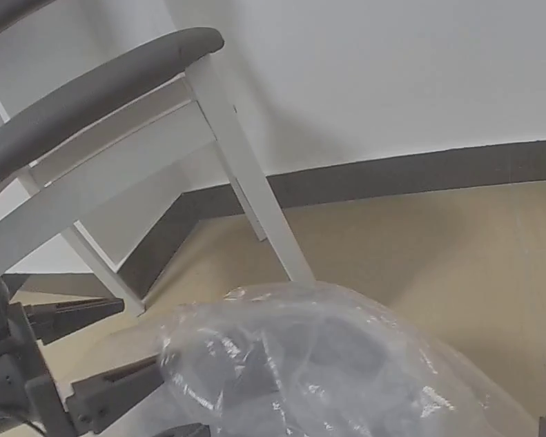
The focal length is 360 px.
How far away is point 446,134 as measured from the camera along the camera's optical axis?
62.0 cm

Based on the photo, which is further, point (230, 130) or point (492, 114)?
point (492, 114)

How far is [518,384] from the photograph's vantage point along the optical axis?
33.1cm

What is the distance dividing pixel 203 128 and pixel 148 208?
2.034 feet

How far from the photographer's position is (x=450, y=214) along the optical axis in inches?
24.53

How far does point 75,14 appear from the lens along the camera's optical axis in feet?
2.349

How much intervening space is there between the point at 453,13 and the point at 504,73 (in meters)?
0.136

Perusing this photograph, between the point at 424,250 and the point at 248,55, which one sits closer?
the point at 424,250

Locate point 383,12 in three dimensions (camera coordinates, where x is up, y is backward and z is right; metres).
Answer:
(0.349, -0.537, 0.167)

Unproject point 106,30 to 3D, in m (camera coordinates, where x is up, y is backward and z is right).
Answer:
(0.413, -0.753, -0.388)

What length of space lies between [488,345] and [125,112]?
1.577 ft

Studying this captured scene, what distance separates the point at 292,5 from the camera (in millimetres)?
588

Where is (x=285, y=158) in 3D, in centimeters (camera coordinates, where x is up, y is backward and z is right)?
(13.2, -79.6, 2.5)

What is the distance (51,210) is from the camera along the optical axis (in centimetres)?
29.6

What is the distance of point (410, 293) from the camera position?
1.706ft

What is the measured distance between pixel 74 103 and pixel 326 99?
1.656 ft

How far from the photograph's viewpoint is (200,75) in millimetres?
293

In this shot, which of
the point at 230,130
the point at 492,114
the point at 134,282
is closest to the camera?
the point at 230,130

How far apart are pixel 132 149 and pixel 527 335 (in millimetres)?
499

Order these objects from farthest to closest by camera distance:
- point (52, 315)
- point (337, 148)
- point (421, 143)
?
point (337, 148), point (421, 143), point (52, 315)

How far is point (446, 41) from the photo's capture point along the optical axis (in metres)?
0.521

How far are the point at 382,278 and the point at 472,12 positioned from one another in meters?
0.471
